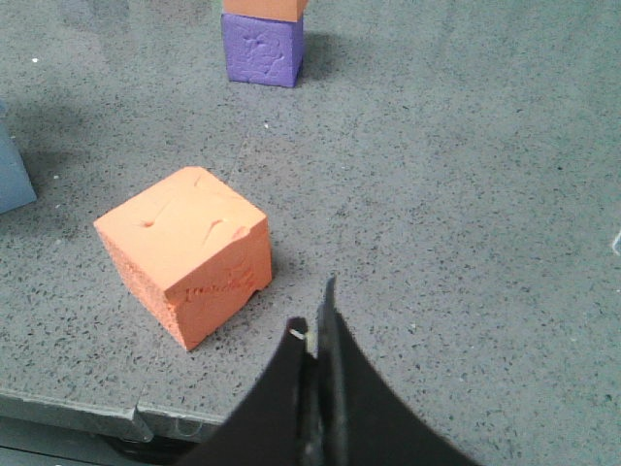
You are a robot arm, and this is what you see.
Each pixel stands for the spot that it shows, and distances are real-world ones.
Measure how far pixel column 305, row 96 and pixel column 582, row 411 are from each other. about 30.1 cm
Measure how far pixel column 103, row 334 and pixel column 505, row 128 are from each other. about 32.8 cm
Measure how far pixel column 283, row 252 and pixel column 281, row 356 are from each other. about 20.9 cm
How far from the camera would you say pixel column 305, row 96 is? about 41.4 cm
Find the depth of pixel column 281, row 356. about 9.2 cm
What is the distance between the camera and pixel column 103, row 334? about 26.4 cm
